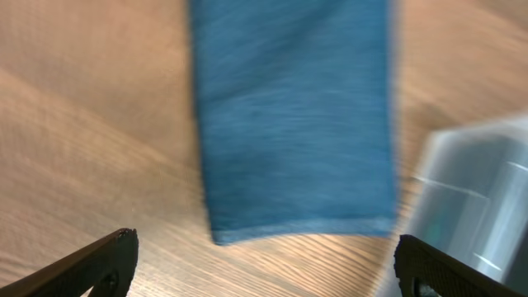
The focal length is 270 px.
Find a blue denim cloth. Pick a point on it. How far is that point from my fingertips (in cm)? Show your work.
Where the fingertips would meet: pixel (262, 244), depth ~ 9.5 cm
Blue denim cloth: pixel (292, 54), depth ~ 26.2 cm
Forward = object depth - fingertip depth = 26.2 - 9.5 = 16.7 cm
Right of the fingertips ~ 2.8 cm
Down from the fingertips ~ -12.6 cm
Total distance = sqrt(forward**2 + right**2 + down**2) = sqrt(16.7**2 + 2.8**2 + (-12.6)**2) = 21.1 cm
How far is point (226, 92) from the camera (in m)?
0.26
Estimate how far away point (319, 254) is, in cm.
32.9
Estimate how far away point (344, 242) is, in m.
0.33
